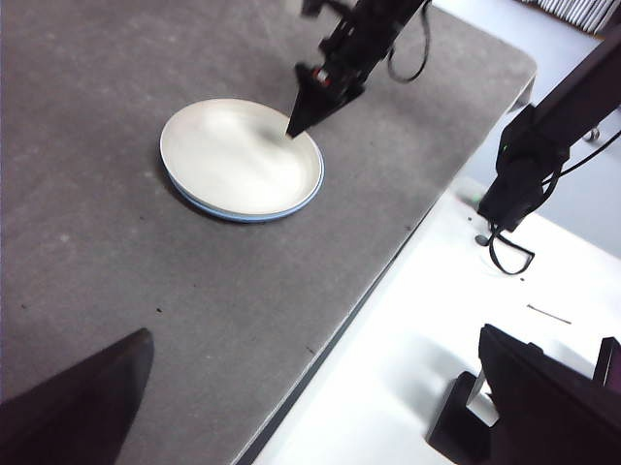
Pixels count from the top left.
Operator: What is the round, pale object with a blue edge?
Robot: A plate
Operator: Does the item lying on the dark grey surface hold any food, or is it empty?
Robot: It is empty
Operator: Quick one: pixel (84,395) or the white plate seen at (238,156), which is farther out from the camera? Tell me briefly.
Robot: Farther: the white plate seen at (238,156)
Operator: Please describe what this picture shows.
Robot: A white plate with a blue rim lies on a dark grey surface, with black robotic equipment beside it and dark gripper parts visible at the lower edges of the image.
